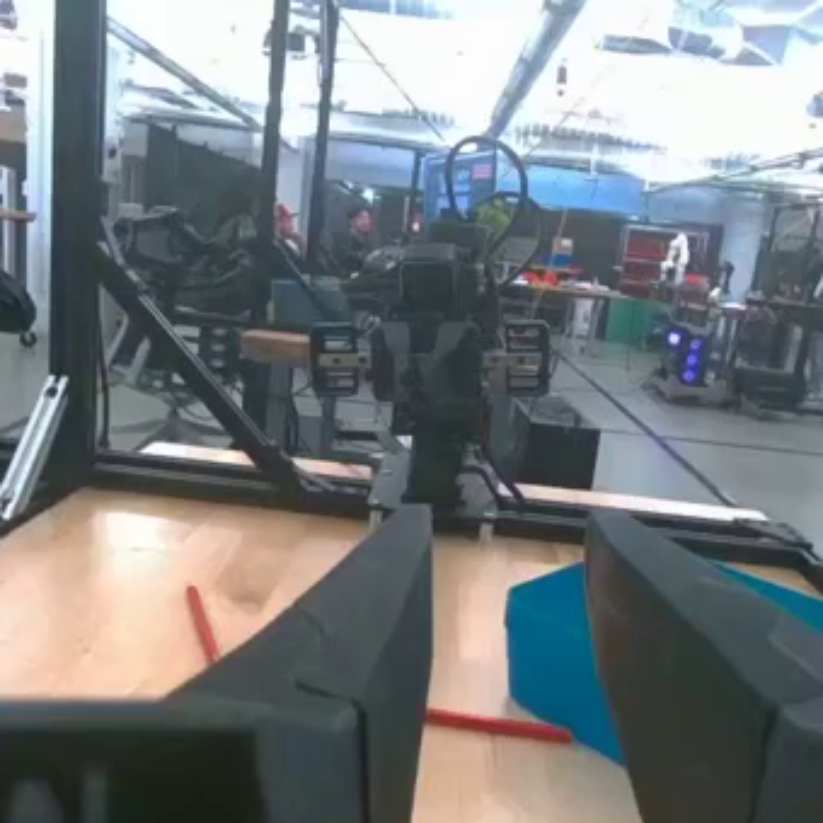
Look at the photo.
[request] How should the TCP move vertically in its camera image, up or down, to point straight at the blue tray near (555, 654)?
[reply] Down.
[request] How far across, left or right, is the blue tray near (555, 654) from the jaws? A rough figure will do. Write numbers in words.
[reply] Six centimetres right.
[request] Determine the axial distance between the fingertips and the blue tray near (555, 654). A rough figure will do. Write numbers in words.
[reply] Twenty-eight centimetres.
